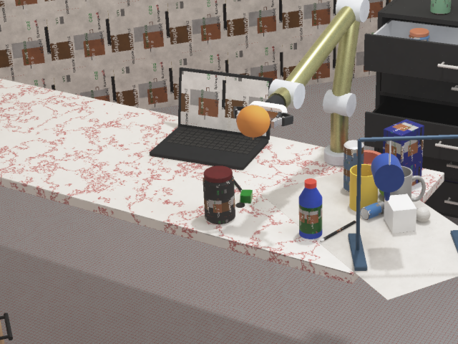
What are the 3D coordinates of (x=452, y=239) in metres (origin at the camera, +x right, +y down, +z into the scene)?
(0.548, 0.164, 2.496)

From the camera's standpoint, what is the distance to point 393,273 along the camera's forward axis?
2373 millimetres

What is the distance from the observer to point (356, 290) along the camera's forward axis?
3608mm

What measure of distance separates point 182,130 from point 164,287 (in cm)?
77.8

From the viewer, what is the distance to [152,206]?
2718 millimetres

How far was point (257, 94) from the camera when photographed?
302.1cm

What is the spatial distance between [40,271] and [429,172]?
1.632 metres

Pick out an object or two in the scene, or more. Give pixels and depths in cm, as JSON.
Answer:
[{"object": "box", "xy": [400, 213], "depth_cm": 251.5}, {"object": "mug", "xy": [387, 174], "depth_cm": 236.1}]

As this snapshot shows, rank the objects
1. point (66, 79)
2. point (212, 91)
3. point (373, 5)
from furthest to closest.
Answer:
point (373, 5) > point (66, 79) > point (212, 91)

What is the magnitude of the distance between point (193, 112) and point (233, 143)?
0.186 metres

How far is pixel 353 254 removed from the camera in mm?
2432

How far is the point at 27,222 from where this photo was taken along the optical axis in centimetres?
415.0

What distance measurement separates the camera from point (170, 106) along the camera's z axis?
17.030 feet

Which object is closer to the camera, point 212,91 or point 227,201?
point 227,201

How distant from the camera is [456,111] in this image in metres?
3.948

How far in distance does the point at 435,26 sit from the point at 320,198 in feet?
5.114

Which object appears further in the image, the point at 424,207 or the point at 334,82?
the point at 334,82

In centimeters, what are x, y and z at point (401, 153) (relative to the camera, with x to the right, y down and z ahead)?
(45.5, -5.0, 268.2)
